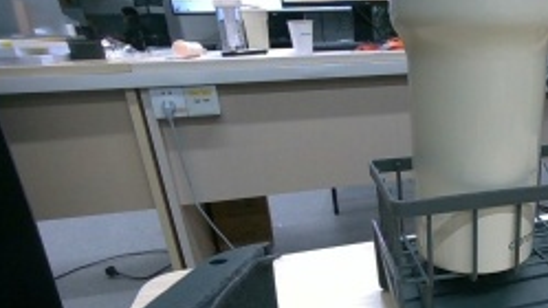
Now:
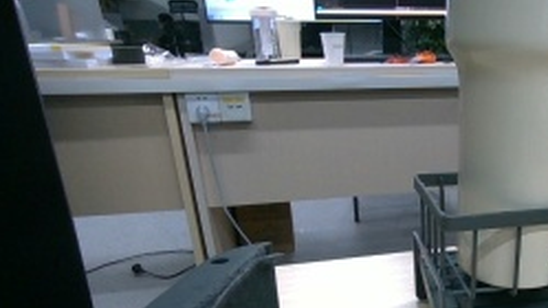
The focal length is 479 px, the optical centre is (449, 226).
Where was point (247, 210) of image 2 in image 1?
[222, 206]
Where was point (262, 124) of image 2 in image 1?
[232, 117]
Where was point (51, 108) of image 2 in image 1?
[5, 108]
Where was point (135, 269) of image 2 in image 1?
[109, 271]
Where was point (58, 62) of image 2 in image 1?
[10, 60]
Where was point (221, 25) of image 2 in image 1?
[187, 17]
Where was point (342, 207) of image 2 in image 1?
[320, 200]
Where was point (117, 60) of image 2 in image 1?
[75, 56]
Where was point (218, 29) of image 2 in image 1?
[185, 21]
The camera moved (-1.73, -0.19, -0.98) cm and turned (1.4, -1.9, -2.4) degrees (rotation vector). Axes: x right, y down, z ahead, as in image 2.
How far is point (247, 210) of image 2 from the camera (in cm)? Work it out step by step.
Same point in image 1: (222, 206)
Lens distortion: small
Without the rotation = (222, 206) rotated by (-1.4, 1.9, 2.4) degrees = (242, 209)
Disparity in x = 242 - 247 = -5 px, too small to triangulate
Estimated depth: about 178.3 cm
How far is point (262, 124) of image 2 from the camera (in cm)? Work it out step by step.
Same point in image 1: (232, 117)
Lens distortion: small
Without the rotation = (232, 117) rotated by (-1.4, 1.9, 2.4) degrees = (256, 122)
Disparity in x = 256 - 262 = -6 px, too small to triangulate
Estimated depth: about 143.7 cm
